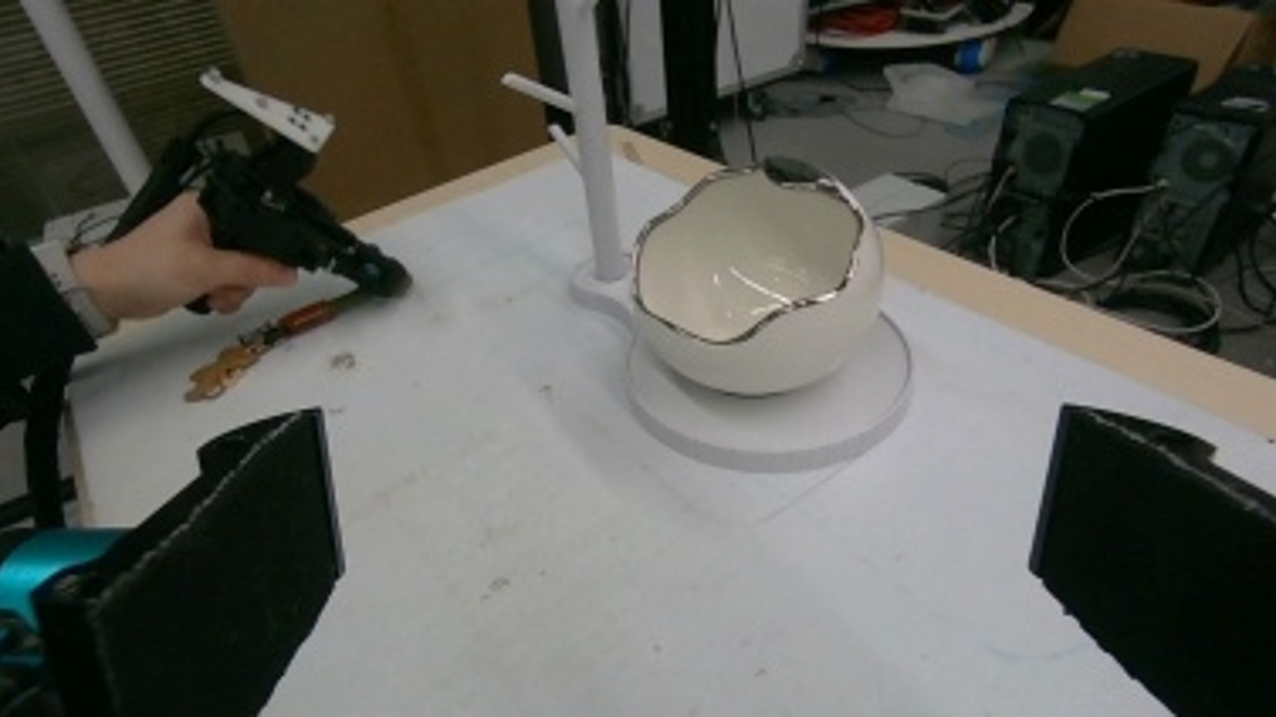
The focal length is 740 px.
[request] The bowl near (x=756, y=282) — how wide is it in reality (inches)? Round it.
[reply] 5 in.
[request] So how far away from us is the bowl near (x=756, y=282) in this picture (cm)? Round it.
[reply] 43 cm.
